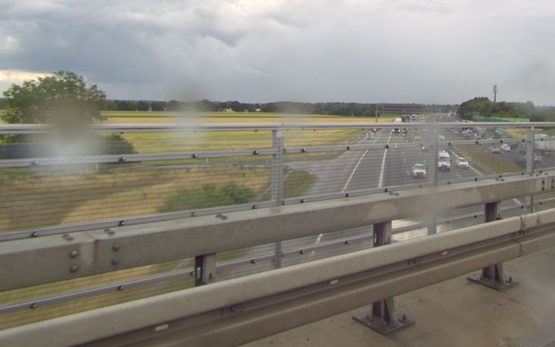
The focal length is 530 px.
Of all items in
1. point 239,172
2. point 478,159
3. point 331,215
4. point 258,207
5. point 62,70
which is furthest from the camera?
point 62,70

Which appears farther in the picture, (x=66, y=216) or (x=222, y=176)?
(x=222, y=176)

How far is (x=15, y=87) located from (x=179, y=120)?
8653 cm

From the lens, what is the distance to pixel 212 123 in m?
3.82

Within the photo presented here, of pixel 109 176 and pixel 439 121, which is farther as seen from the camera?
pixel 109 176

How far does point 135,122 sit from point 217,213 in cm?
3695

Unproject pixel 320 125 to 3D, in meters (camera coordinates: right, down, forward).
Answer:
(0.37, -0.39, 4.46)

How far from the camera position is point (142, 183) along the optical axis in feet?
223

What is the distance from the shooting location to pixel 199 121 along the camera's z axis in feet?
12.4

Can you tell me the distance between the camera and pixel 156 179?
233 ft

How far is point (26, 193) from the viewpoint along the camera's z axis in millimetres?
58739

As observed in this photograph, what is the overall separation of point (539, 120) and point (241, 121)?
4386mm

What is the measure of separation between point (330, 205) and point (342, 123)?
44039 millimetres

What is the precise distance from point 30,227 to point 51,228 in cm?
143

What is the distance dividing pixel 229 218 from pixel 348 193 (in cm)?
1602

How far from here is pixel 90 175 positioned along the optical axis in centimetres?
6840

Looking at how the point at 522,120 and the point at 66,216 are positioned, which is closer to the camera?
the point at 522,120

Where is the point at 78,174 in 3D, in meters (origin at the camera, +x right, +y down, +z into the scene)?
(-24.41, -0.06, 68.43)

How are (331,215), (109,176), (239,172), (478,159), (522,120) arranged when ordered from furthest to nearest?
(239,172), (109,176), (331,215), (522,120), (478,159)

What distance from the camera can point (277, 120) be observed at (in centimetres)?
427

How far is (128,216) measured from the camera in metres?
43.3

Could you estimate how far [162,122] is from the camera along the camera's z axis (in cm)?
364

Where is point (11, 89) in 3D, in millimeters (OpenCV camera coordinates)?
(-38794, -12045, 80608)
